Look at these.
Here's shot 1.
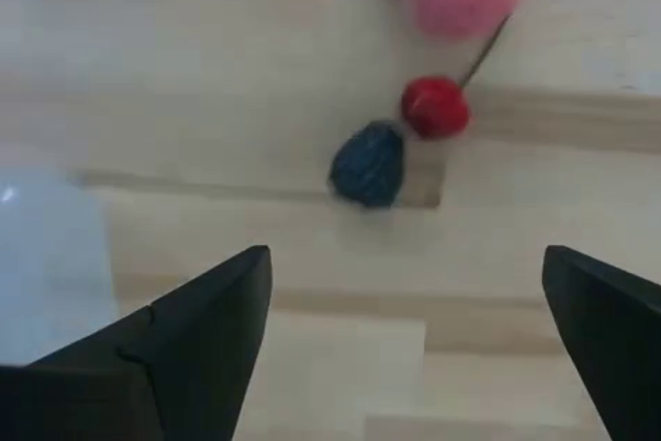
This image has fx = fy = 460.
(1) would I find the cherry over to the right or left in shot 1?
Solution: right
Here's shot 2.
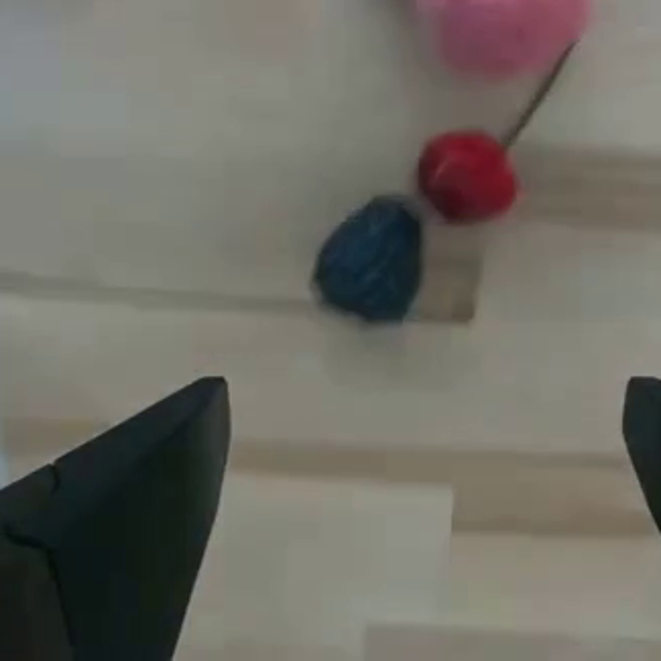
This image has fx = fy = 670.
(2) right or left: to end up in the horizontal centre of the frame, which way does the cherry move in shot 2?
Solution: left
